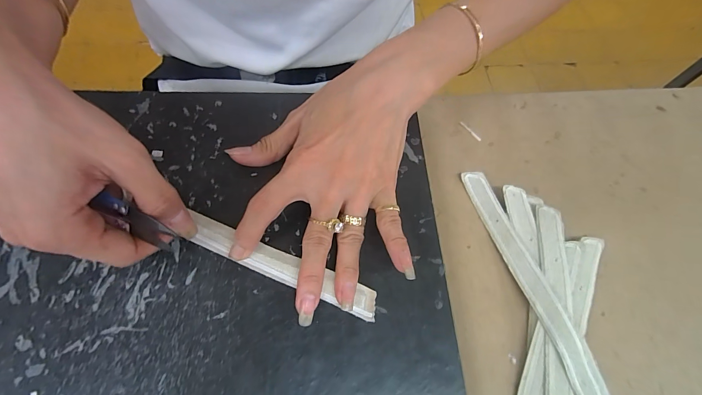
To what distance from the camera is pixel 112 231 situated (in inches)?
7.00

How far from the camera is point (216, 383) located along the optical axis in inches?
7.14

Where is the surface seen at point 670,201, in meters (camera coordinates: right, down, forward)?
(0.267, 0.003, 0.270)

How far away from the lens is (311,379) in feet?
0.607

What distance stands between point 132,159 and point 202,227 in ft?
0.204

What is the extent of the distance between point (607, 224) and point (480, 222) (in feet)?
0.342

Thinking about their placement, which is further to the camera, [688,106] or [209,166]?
[688,106]

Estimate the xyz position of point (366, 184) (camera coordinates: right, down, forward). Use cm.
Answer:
(0.9, -0.8, 19.9)

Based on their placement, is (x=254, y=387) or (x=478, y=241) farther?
(x=478, y=241)

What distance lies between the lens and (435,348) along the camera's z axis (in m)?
0.196

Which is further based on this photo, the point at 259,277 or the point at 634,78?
the point at 634,78

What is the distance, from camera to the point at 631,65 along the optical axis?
1234 millimetres

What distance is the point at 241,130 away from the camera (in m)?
0.250

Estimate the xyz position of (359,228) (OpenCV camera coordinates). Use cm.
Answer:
(0.6, 2.0, 20.7)

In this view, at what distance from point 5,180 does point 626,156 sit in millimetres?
428

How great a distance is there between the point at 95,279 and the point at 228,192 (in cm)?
9.4

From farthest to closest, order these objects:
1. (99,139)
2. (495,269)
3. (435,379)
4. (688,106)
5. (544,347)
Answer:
1. (688,106)
2. (495,269)
3. (544,347)
4. (435,379)
5. (99,139)

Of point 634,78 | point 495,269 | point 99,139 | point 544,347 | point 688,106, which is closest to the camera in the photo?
point 99,139

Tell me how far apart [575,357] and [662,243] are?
0.432 ft

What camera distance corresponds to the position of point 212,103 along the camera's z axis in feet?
0.847

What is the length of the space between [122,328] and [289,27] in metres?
0.227

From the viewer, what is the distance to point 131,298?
0.197 meters

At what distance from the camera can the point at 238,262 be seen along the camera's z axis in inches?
8.21
